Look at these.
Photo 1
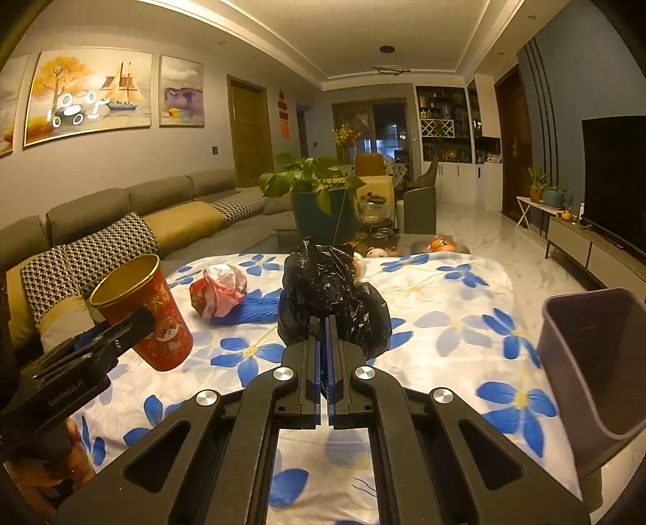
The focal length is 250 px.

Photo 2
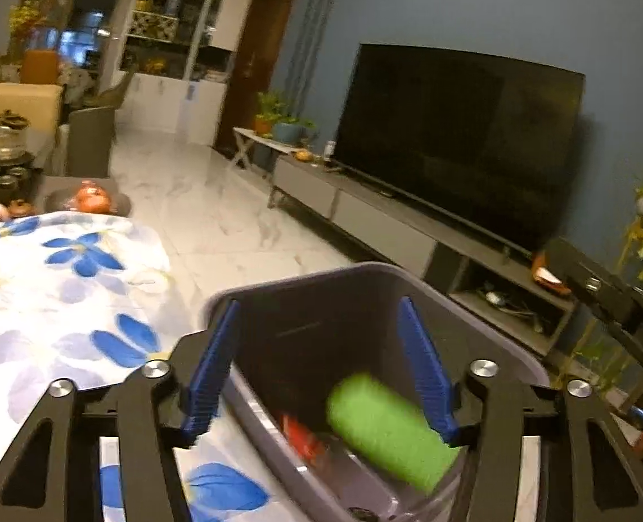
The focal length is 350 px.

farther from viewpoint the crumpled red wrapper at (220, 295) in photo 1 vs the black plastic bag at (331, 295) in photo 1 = The crumpled red wrapper.
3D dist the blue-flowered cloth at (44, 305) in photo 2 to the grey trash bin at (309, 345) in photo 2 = 25 centimeters.
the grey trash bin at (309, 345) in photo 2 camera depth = 34 centimeters.
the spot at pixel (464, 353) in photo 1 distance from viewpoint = 22 centimeters.
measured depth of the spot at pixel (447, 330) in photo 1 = 26 centimeters.
